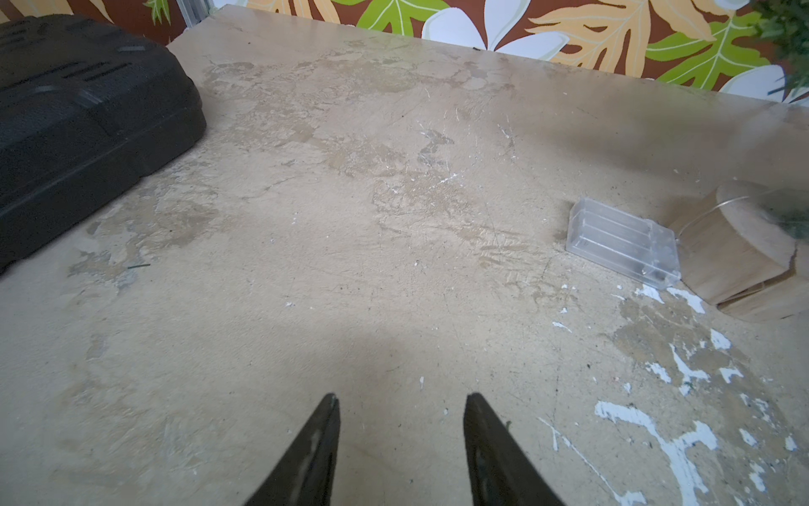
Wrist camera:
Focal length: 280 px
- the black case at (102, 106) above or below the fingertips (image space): above
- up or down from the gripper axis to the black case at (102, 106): up
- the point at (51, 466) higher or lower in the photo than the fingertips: lower
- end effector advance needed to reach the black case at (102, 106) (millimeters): 143
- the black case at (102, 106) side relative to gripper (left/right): left
